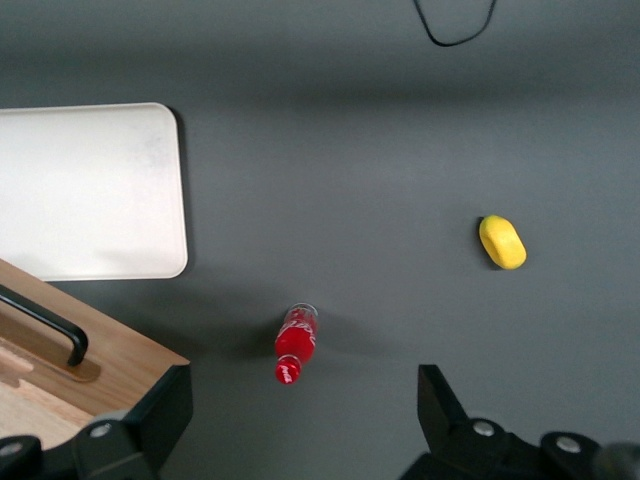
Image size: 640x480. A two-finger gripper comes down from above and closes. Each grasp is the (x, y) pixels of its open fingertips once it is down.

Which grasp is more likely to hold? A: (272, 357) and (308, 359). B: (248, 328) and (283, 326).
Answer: A

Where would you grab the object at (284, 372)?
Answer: [[270, 356], [309, 366]]

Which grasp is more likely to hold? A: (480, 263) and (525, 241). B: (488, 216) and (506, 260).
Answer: A

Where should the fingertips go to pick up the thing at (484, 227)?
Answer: [[483, 268], [518, 220]]

